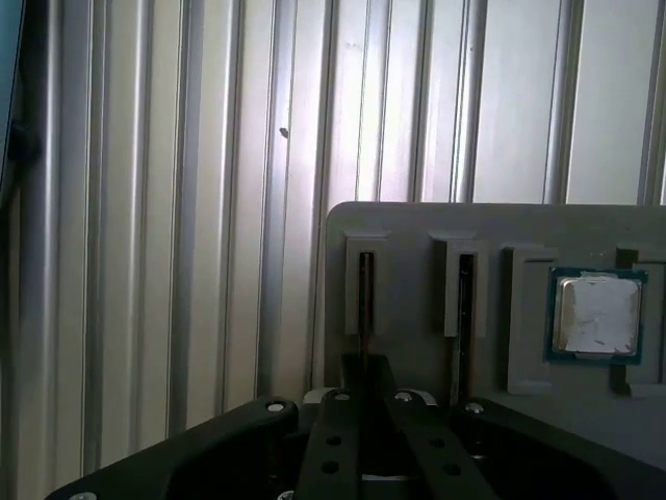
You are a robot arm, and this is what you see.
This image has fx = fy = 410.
In this picture, how far from the camera is the spot at [571, 170]? (in mm) Number only.
172
Tell me the distance from the viewpoint to the spot at [609, 201]. (in mm) Number only.
172
Measure the straight-line distance from the spot at [571, 170] to the spot at [340, 418]. (in mm) Number only.
142
Would the spot at [340, 418] be more than 64 millimeters from the camera in this shot? Answer yes or no.
yes
What's the camera depth reading for the spot at [61, 258]? (in mm) Number only.
185
From this vantage point, how far off is the spot at [148, 463]? (in mm) Number only.
85
What's the z-distance of the spot at [512, 352] from the camera? (in mm) Number only.
163
